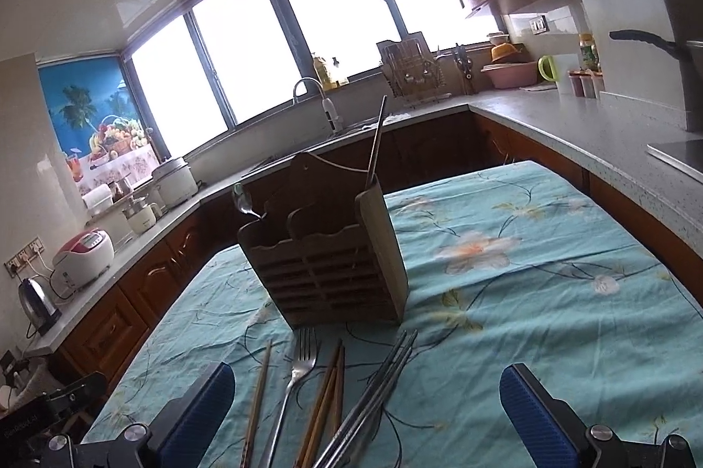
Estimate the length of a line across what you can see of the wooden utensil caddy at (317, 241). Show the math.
True span: about 17.7 cm
Opposite edges: (292, 158), (342, 321)
Span in pixels = sqrt((342 - 292)^2 + (321 - 158)^2) = 170 px
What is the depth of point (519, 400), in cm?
9.1
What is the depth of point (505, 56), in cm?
132.0
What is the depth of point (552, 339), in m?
0.224
